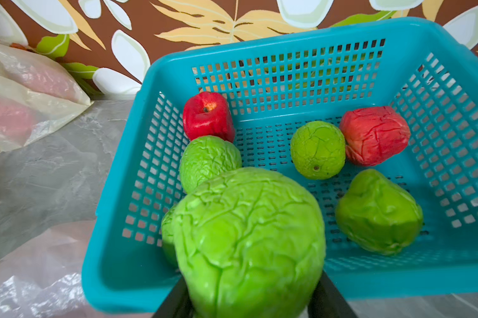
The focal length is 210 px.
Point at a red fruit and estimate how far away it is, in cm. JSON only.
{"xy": [376, 132], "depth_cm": 22.7}
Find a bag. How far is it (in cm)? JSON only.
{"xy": [17, 96], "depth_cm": 32.7}
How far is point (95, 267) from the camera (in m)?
0.150
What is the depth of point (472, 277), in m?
0.122
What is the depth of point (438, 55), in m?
0.233
